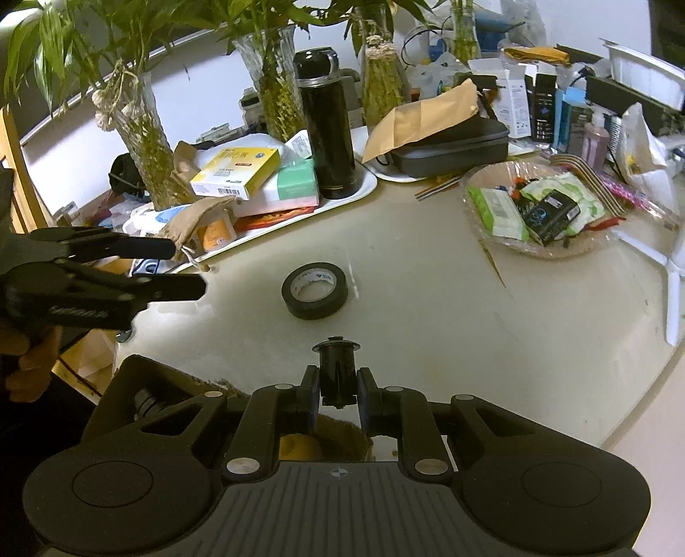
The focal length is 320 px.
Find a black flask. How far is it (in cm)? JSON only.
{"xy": [317, 70], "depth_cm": 35.0}
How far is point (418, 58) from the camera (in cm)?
91.9
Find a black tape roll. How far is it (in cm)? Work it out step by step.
Pixel: (320, 308)
Edge pixels: (284, 300), (346, 281)
Size in the image = √((346 − 284)² + (300 − 281)²) = 65 px
Actual size ≈ 7.1 cm
Distance = focal length × actual size ÷ size in the image = 320 × 7.1 ÷ 65 = 35.0 cm
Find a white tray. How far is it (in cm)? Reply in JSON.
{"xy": [369, 182], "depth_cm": 50.2}
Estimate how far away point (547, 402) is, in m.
0.234
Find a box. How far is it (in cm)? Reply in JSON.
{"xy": [239, 171], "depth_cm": 43.3}
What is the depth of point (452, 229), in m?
0.412
